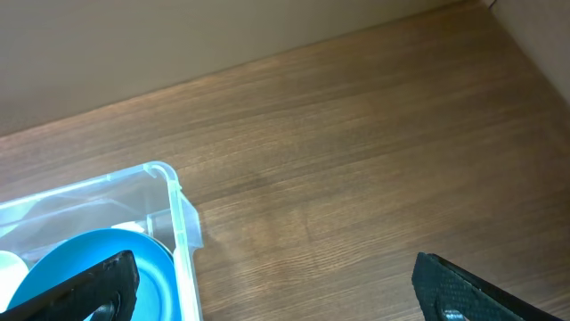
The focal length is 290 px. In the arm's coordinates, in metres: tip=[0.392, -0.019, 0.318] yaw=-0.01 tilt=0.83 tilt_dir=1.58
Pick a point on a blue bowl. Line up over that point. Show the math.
Blue bowl: pixel (93, 245)
Going straight down, the gripper lands at: (287, 277)
Gap right in the image ≈ -0.249 m
Gap up in the image ≈ 0.034 m
Image right, in the arm's axes = (cos(yaw), sin(yaw)) = (cos(-0.01), sin(-0.01)) = (1.000, -0.010)
Image up, in the arm's axes = (-sin(yaw), cos(yaw)) = (0.010, 1.000)
Move = gap right × image right + gap up × image up = -0.249 × (1.000, -0.010) + 0.034 × (0.010, 1.000) = (-0.249, 0.036) m
Goal = tip + move = (0.392, -0.019) + (-0.249, 0.036) = (0.143, 0.017) m
Distance to move = √((-0.249)² + 0.036²) = 0.252 m
Lined up before the move (within 0.02 m)? 0.252 ≥ 0.02, so no
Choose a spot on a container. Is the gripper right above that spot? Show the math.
Container: pixel (131, 200)
Going straight down, the gripper lands at: (287, 277)
Gap right in the image ≈ -0.201 m
Gap up in the image ≈ 0.088 m
Image right, in the arm's axes = (cos(yaw), sin(yaw)) = (cos(-0.01), sin(-0.01)) = (1.000, -0.010)
Image up, in the arm's axes = (-sin(yaw), cos(yaw)) = (0.010, 1.000)
Move = gap right × image right + gap up × image up = -0.201 × (1.000, -0.010) + 0.088 × (0.010, 1.000) = (-0.200, 0.090) m
Goal = tip + move = (0.392, -0.019) + (-0.200, 0.090) = (0.192, 0.071) m
Distance to move = √((-0.200)² + 0.090²) = 0.219 m
Lined up (within 0.02 m)? 0.219 ≥ 0.02, so no
